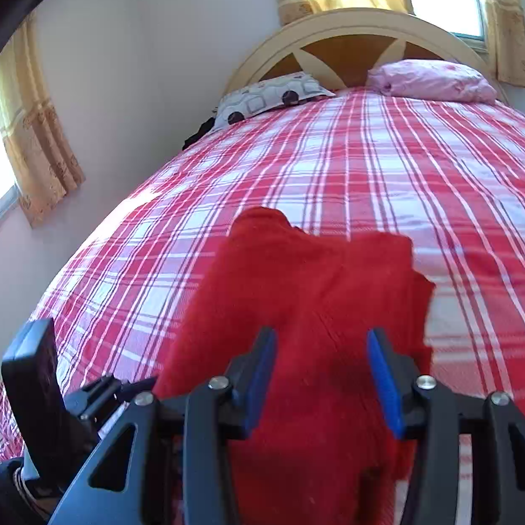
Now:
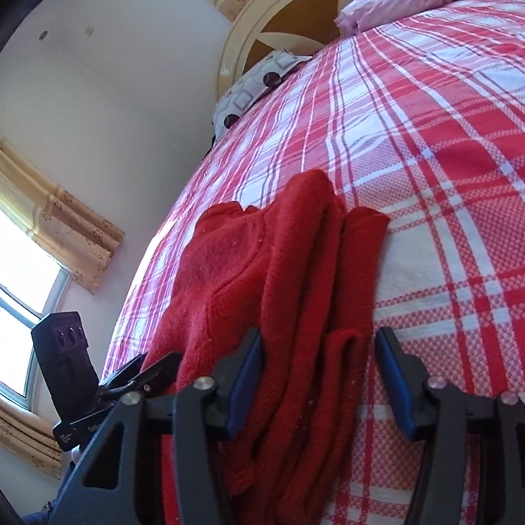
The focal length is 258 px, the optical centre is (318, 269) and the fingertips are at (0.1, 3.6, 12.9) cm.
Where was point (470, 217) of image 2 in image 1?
[483, 301]
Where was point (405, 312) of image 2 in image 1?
[442, 345]
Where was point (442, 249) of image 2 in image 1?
[466, 314]
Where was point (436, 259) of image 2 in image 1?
[463, 319]
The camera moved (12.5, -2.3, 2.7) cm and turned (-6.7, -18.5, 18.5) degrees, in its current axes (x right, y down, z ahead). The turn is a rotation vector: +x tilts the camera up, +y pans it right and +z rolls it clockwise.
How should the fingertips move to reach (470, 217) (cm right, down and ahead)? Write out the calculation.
In image 1: (483, 301)
Lens distortion: too large to triangulate
Estimated depth: about 11.3 cm
Right of the camera: about 7.7 cm
Down from the camera: about -2.6 cm
Offset = (right, down, depth) - fingertips = (7.7, -2.6, 11.3) - (0.1, 3.6, 12.9) = (7.6, -6.2, -1.6) cm
Between the fingers? no
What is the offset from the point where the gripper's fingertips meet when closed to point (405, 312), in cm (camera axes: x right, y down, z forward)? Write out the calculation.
In image 1: (442, 345)
Lens distortion: too large to triangulate
Estimated depth: about 11.3 cm
Right of the camera: about 4.0 cm
Down from the camera: about 2.0 cm
Offset = (right, down, depth) - fingertips = (4.0, 2.0, 11.3) - (0.1, 3.6, 12.9) = (3.9, -1.6, -1.6) cm
Between the fingers? no
